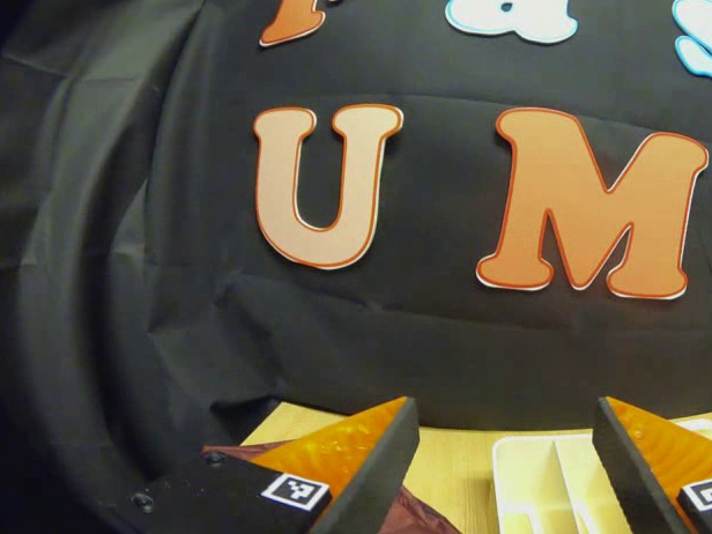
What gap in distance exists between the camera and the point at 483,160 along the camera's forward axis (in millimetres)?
486

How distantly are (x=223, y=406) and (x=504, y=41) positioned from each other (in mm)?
911

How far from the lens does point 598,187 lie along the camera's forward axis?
429mm

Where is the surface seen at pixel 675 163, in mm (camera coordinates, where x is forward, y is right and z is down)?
(372, 458, -176)

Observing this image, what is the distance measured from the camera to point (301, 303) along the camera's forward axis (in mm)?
654

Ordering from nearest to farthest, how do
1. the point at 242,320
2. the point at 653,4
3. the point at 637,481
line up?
1. the point at 637,481
2. the point at 653,4
3. the point at 242,320

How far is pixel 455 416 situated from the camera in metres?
0.639

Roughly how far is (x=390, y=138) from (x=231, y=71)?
0.389m

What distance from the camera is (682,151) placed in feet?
1.191

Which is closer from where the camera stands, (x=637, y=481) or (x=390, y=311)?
(x=637, y=481)

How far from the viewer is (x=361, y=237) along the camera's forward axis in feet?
1.902

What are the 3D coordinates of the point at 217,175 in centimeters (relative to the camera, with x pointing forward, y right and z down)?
(66.4, -28.0, -18.3)

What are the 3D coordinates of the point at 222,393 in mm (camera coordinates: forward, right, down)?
(703, -302, 290)

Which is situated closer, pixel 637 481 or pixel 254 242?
pixel 637 481

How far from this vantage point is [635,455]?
0.067 m

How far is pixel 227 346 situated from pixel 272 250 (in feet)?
0.879

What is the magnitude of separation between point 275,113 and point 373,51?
0.665 ft

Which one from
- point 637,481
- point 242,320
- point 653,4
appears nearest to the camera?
point 637,481

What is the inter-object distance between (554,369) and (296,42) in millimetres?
806

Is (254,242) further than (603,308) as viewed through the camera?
Yes

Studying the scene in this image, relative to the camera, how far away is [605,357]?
51.0 centimetres

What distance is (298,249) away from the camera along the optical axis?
0.620 metres

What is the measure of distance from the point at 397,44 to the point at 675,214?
0.549 metres
